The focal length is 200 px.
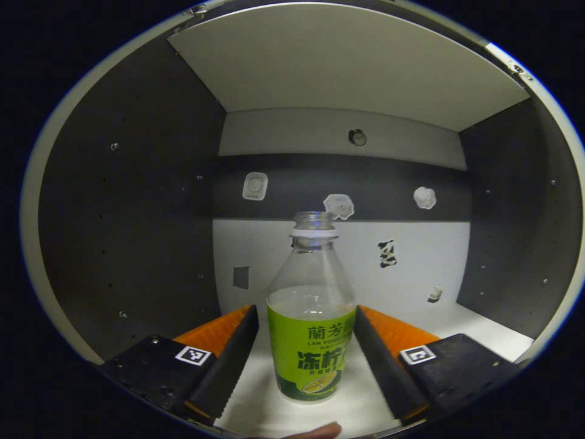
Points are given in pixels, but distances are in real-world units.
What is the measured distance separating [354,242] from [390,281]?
0.096 m

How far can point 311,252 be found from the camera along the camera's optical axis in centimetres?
10.9

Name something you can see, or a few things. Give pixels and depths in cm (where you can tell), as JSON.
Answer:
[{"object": "square black-and-white code marker", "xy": [194, 355]}, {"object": "green label", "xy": [311, 347], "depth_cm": 9.2}]

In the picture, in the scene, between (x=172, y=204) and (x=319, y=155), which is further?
(x=319, y=155)

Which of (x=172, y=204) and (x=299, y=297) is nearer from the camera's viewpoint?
(x=299, y=297)

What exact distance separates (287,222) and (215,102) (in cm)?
25.1

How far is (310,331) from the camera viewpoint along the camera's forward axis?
0.303ft

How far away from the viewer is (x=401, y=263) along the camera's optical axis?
0.260 meters

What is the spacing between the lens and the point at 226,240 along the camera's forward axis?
0.281m

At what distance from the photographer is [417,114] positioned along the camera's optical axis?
0.818 ft

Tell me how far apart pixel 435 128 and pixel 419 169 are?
0.385ft

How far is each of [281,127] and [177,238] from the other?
0.234 metres

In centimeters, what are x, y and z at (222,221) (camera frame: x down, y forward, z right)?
(0.3, 28.0, -10.6)

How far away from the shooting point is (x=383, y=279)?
264 millimetres

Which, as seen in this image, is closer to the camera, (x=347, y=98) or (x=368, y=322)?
(x=368, y=322)

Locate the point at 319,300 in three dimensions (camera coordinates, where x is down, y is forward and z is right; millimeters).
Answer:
(51, 98, 14)

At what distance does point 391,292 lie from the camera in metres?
0.263

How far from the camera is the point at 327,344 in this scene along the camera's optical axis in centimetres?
9.3
